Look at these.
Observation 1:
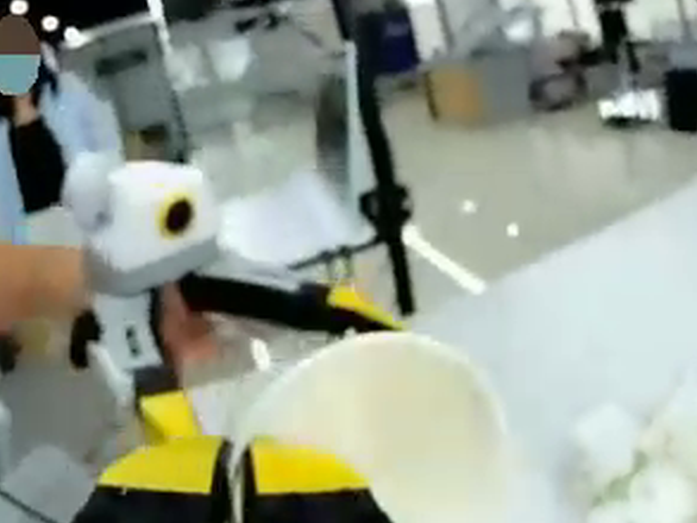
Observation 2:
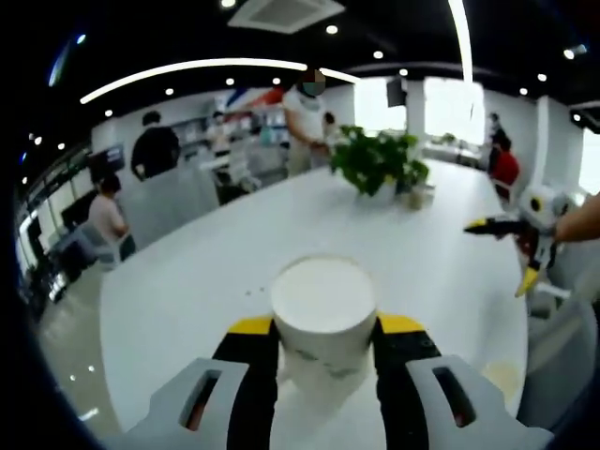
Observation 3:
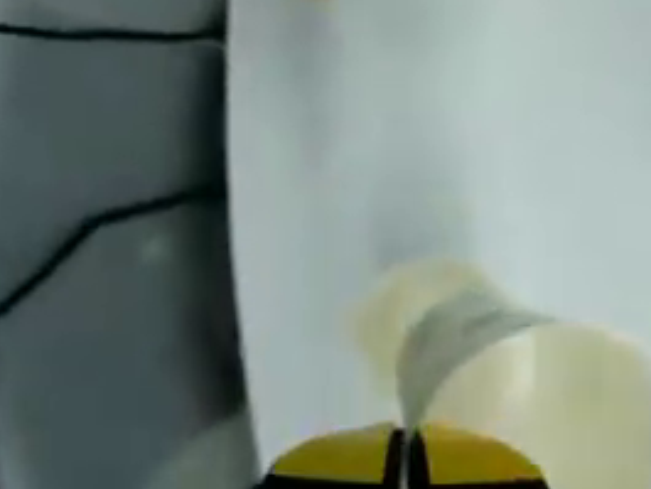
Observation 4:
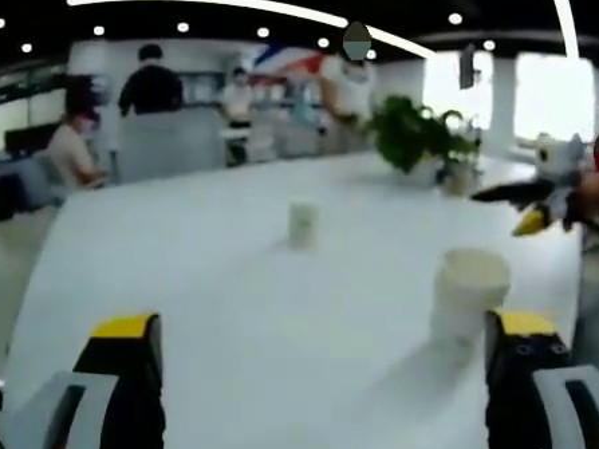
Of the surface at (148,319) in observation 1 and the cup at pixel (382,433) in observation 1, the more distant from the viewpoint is the surface at (148,319) in observation 1.
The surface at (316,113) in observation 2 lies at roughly 1.36 meters from the camera.
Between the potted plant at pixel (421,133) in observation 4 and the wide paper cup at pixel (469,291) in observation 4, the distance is 0.68 meters.
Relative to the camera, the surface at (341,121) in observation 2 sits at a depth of 5.60 meters.
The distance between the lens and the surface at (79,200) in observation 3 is 0.29 meters.
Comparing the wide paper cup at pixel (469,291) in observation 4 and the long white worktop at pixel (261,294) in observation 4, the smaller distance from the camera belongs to the wide paper cup.
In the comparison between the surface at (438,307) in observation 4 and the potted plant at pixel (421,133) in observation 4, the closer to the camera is the surface at (438,307) in observation 4.
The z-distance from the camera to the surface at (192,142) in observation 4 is 1.08 meters.
